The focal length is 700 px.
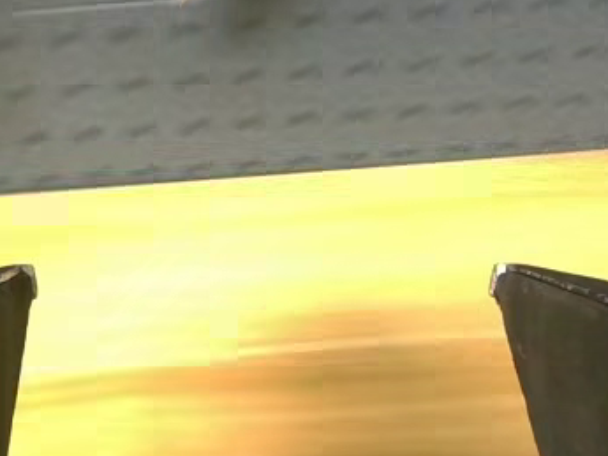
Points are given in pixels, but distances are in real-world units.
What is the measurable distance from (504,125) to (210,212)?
134 mm

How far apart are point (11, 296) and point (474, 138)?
0.263 m

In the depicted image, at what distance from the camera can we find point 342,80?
0.952 feet

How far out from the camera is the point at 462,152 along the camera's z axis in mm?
326

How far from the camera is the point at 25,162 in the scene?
0.304 meters

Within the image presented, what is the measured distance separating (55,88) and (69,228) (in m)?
0.062

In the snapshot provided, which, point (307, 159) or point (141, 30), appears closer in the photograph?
point (141, 30)

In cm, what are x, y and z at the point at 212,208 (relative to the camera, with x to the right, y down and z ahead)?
(-4.1, -0.8, 30.8)

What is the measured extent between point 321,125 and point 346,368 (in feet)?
0.357

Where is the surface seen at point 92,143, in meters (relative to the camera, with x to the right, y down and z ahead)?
(-0.094, -0.038, 0.300)

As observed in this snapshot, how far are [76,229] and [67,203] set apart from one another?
0.019 metres

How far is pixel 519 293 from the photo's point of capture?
0.348 ft

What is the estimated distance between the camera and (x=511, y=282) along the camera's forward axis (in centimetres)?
10.8

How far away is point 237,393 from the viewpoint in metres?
0.246

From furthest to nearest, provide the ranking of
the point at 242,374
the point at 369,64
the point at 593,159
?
the point at 593,159, the point at 369,64, the point at 242,374

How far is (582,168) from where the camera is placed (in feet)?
1.074

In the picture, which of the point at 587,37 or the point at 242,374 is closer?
the point at 242,374

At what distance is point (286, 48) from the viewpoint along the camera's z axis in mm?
275

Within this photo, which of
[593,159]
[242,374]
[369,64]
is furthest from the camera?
[593,159]

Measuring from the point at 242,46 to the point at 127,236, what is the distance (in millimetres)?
94

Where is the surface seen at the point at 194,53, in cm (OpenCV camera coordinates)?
(-4.3, -6.9, 27.2)

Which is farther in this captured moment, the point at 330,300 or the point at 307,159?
the point at 307,159

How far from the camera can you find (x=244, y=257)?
0.288 metres
